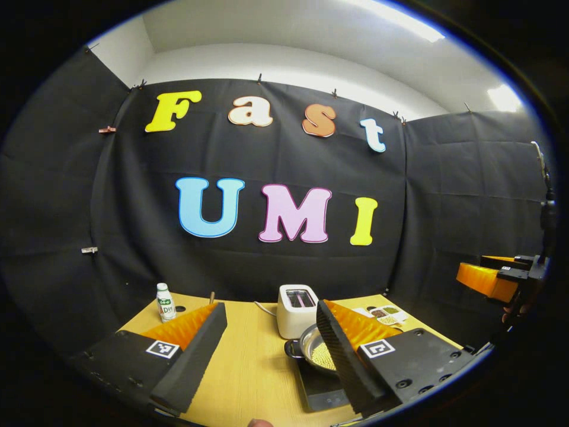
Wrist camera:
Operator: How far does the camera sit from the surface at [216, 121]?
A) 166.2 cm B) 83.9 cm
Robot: B)
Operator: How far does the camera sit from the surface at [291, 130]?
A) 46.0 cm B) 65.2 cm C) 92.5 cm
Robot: C)
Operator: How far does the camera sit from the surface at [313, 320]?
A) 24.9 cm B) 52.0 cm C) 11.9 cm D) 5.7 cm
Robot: B)
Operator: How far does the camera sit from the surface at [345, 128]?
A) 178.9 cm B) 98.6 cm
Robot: B)
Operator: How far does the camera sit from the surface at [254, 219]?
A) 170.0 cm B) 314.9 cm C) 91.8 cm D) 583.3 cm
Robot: C)
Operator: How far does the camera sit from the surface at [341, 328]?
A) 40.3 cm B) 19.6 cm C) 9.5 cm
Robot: C)
